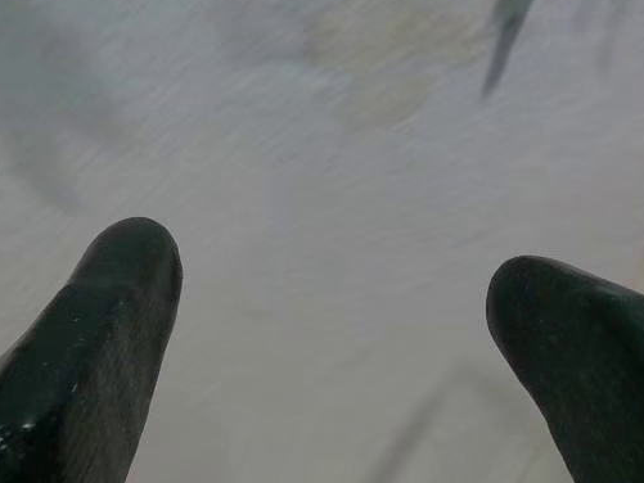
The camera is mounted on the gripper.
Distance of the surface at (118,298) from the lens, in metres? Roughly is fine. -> The camera sees the surface at (118,298) at a depth of 0.07 m.
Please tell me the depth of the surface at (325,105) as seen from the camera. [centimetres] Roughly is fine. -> The surface at (325,105) is at a depth of 19 cm.
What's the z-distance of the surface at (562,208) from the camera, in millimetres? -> The camera is separated from the surface at (562,208) by 279 mm.
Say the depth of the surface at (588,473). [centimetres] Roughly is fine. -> Along the camera's viewing axis, the surface at (588,473) is 8 cm out.
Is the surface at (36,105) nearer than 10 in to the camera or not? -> Yes.
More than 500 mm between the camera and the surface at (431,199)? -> No.
